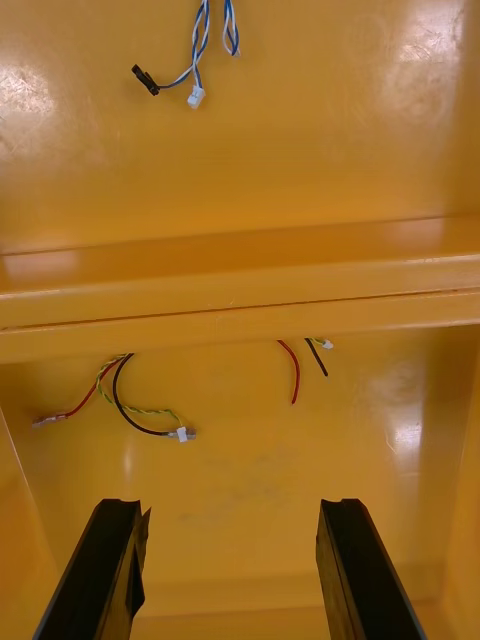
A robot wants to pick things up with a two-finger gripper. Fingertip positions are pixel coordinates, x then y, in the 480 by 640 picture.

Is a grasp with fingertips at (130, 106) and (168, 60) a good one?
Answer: Yes

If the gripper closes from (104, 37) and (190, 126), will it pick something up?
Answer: Yes

